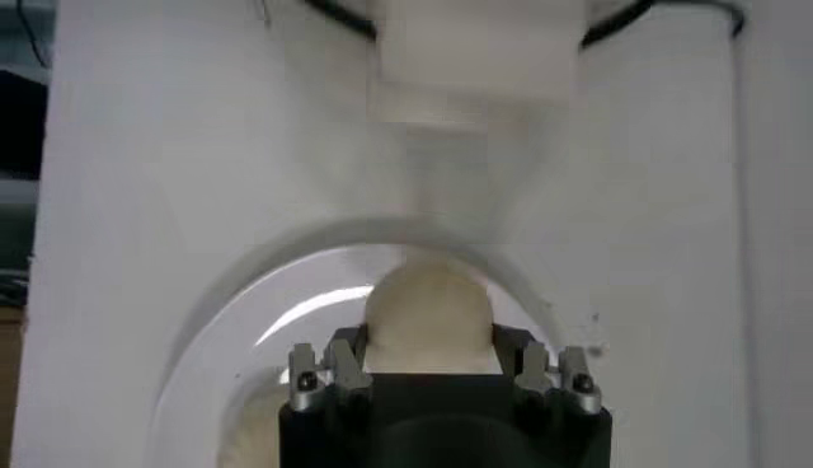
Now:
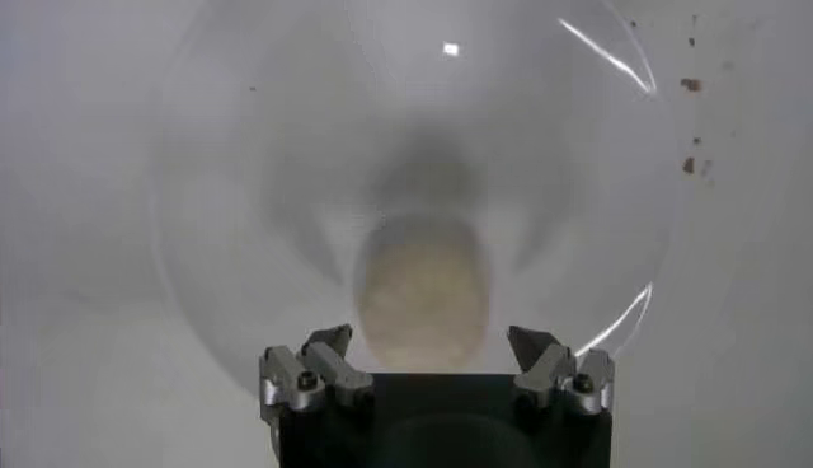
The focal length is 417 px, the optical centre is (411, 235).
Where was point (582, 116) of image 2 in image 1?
hidden
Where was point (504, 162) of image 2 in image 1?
hidden
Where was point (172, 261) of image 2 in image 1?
out of view
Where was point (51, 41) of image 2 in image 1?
[85, 325]
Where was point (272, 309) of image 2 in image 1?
out of view
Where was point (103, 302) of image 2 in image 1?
out of view
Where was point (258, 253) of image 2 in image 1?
out of view
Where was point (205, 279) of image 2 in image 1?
out of view
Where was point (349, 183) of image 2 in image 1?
hidden
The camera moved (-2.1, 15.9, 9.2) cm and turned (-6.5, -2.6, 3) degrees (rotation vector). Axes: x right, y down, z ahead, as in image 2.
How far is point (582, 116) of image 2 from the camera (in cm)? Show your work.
Match in image 1: hidden, so can't triangulate
Depth by eye ≈ 26.4 cm
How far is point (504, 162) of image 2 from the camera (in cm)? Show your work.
Match in image 1: hidden, so can't triangulate
Depth by eye ≈ 26.6 cm
